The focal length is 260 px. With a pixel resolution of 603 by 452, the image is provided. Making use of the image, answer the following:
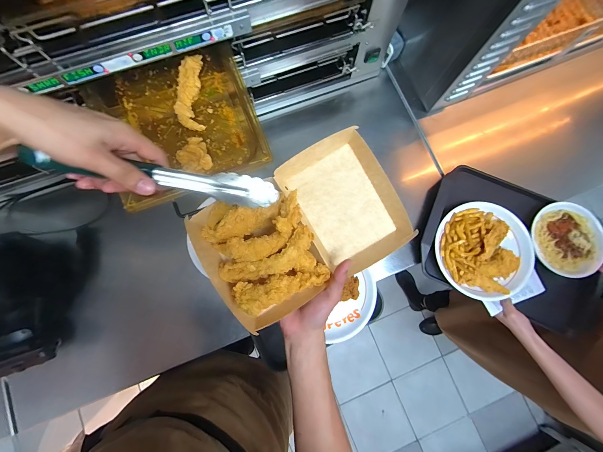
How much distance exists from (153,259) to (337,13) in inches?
26.52

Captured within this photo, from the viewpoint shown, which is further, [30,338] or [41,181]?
[41,181]

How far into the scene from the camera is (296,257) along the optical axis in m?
0.332

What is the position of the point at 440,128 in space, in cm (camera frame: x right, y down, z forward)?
(36.0, -25.2, 67.6)

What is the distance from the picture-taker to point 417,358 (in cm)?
133.8

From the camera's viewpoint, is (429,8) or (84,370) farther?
(429,8)

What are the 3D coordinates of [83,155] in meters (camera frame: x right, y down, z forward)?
(-0.196, -0.064, 0.234)

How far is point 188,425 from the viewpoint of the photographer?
0.377m

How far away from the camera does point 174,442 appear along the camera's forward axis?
32.1cm

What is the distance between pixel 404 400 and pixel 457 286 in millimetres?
1056

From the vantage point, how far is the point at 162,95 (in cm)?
49.4

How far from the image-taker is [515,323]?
1.877 feet

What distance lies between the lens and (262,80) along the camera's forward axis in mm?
549

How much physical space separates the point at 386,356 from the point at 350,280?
1019mm

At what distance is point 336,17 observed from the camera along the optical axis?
1.710 feet

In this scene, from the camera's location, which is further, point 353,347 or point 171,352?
point 353,347

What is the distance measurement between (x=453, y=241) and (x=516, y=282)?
165 mm

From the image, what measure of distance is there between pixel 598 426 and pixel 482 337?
337 millimetres

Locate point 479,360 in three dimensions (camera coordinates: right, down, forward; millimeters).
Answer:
(621, 472, 910)

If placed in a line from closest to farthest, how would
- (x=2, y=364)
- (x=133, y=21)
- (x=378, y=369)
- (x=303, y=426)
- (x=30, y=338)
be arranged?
(x=303, y=426)
(x=133, y=21)
(x=2, y=364)
(x=30, y=338)
(x=378, y=369)

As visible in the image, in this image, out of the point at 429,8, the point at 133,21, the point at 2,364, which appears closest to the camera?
the point at 133,21

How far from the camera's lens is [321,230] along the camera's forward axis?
1.298 ft

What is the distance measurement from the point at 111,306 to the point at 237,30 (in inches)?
24.95
